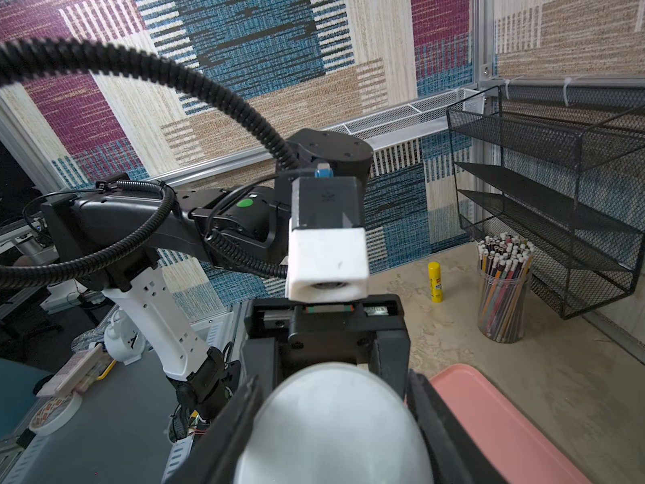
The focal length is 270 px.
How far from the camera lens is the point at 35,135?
612 mm

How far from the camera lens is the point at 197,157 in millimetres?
667

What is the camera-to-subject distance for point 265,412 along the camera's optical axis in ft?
0.305

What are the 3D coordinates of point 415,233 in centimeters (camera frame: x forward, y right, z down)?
(82.8, 29.0, -2.4)

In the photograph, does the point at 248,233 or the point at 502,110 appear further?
the point at 502,110

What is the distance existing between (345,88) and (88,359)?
91.1cm

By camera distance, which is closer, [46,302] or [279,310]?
[279,310]

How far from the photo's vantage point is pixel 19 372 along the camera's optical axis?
1040 mm

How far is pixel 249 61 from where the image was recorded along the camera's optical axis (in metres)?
0.589

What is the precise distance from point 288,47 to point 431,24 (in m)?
0.325

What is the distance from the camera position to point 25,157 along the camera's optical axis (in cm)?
61.8

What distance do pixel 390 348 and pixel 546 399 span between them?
1.460 ft

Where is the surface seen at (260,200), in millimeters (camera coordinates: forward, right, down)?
(275, -62, -39)

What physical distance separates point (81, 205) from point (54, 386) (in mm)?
651

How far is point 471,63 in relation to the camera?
63.3cm

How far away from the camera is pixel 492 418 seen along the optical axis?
0.419 meters

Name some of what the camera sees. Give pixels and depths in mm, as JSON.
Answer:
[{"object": "silver lid", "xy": [333, 420], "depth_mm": 86}]

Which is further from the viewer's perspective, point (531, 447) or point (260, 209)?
point (531, 447)
